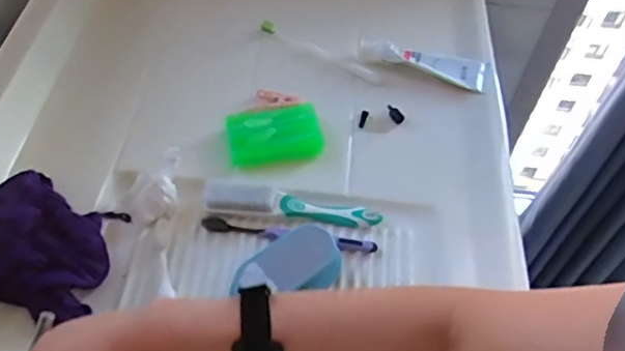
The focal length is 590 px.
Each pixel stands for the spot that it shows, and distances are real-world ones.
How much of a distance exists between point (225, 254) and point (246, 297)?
7.13 inches

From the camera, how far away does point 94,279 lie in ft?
1.871

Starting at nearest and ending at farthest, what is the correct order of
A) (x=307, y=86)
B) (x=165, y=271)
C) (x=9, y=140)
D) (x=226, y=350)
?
(x=226, y=350)
(x=165, y=271)
(x=9, y=140)
(x=307, y=86)

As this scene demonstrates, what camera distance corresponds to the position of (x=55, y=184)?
64.5 centimetres

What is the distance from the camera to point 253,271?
541 mm

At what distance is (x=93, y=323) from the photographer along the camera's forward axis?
427 millimetres

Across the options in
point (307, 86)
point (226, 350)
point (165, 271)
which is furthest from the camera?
point (307, 86)

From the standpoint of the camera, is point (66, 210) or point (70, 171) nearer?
point (66, 210)

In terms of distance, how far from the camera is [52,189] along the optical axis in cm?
61.7

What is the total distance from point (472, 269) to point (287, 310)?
26.6cm

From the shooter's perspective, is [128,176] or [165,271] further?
[128,176]

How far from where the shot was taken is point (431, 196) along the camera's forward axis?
662mm

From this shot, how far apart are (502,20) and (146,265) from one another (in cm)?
84.1

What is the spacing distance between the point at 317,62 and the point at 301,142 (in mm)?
151

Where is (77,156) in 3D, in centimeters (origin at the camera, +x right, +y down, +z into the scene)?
(-27.6, -2.2, 67.8)

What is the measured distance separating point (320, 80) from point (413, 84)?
115 millimetres

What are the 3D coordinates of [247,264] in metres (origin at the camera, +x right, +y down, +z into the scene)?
(-0.061, 0.081, 0.546)

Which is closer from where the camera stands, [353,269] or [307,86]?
[353,269]

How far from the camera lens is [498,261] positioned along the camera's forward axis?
628 millimetres

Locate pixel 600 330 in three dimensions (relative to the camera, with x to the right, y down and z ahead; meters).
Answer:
(0.158, 0.085, 0.347)

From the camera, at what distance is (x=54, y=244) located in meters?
0.565

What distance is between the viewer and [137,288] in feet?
1.895

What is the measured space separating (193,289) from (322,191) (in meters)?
0.174
